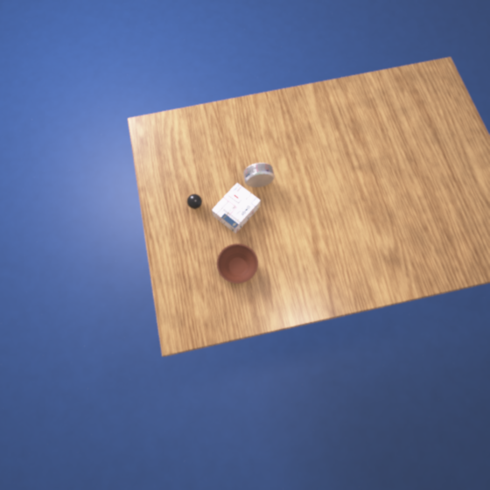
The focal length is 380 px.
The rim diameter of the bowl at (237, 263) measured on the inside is 0.101 meters.
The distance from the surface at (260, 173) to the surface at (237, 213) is 0.126 meters.
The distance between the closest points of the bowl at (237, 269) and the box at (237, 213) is 0.041 meters.
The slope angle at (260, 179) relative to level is 90 degrees.
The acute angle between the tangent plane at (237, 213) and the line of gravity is 90 degrees.
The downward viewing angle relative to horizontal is 71 degrees.
